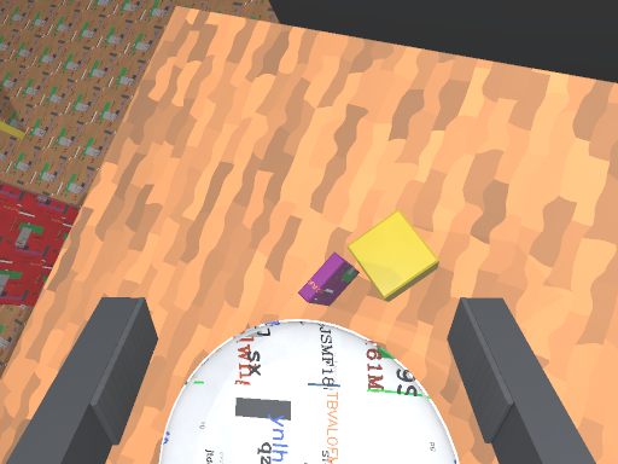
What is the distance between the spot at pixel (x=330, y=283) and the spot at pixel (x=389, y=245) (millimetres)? 49 millimetres
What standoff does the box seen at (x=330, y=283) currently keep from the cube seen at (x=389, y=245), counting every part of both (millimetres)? 5 millimetres
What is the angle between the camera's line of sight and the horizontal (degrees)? 70 deg
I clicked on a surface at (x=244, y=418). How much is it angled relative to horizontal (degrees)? 0 deg
